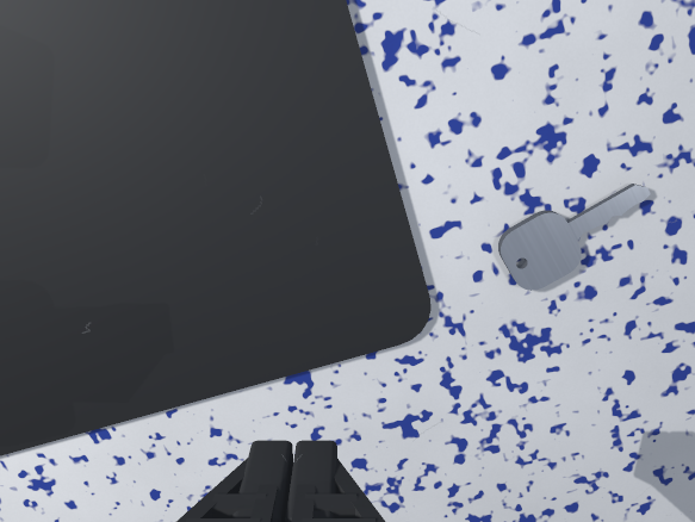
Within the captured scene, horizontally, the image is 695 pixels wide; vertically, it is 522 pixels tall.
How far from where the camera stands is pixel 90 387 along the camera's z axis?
204 millimetres

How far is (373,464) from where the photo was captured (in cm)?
21.9

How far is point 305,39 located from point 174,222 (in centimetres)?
7.3

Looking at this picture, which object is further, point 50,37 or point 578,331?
point 578,331

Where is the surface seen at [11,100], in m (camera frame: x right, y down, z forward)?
(-0.105, -0.050, 0.170)

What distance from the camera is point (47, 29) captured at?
16.3 centimetres

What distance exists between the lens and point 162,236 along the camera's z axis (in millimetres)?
184

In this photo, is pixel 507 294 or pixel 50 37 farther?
pixel 507 294

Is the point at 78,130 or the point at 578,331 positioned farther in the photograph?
the point at 578,331

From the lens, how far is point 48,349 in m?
0.198

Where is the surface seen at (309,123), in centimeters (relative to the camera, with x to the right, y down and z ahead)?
(-1.2, -4.4, 17.2)

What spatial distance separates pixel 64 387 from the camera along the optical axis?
0.668 feet

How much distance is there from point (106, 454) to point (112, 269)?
3.20 inches

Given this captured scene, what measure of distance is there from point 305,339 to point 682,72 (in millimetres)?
152

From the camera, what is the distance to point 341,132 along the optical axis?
0.173 m

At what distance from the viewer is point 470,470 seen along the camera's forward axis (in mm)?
220

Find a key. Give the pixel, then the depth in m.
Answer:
(558, 238), 0.184 m

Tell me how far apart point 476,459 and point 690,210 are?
0.403 ft
